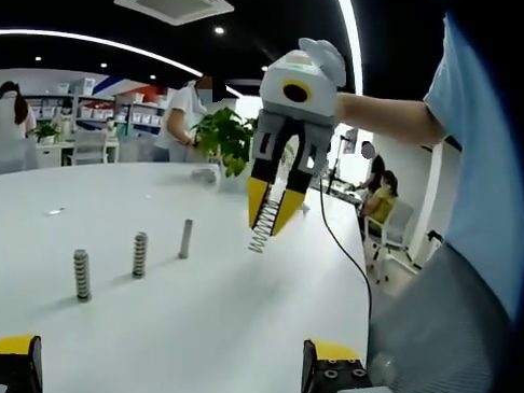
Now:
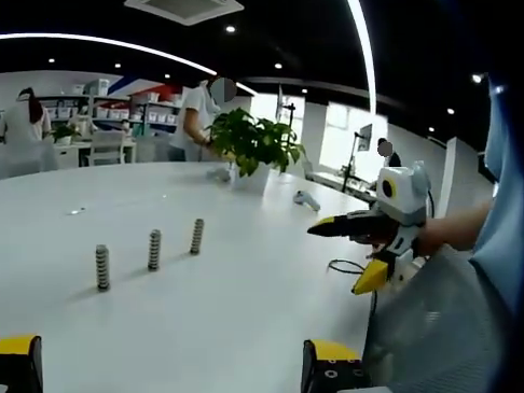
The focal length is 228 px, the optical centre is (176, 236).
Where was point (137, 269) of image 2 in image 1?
[121, 276]
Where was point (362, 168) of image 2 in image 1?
[347, 171]
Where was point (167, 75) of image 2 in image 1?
[153, 76]
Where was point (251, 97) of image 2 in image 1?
[236, 99]
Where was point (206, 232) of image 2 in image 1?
[193, 234]
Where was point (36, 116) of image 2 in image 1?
[21, 116]
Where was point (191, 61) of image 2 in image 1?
[178, 62]
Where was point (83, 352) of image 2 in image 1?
[65, 370]
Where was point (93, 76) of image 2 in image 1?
[79, 76]
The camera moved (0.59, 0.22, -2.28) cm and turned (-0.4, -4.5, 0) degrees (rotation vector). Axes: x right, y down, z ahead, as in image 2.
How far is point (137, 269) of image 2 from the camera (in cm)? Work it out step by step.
Match in image 1: (121, 276)
Lens distortion: small
Corrected for the turn = (121, 276) rotated by (0.4, 4.5, 0) degrees = (140, 274)
Parallax in y = 274 − 269 = 5 px, too small to triangulate
Depth by eye ≈ 31.4 cm
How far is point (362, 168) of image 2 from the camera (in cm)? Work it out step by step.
Match in image 1: (347, 171)
Lens distortion: too large to triangulate
Depth by eye ≈ 213.7 cm
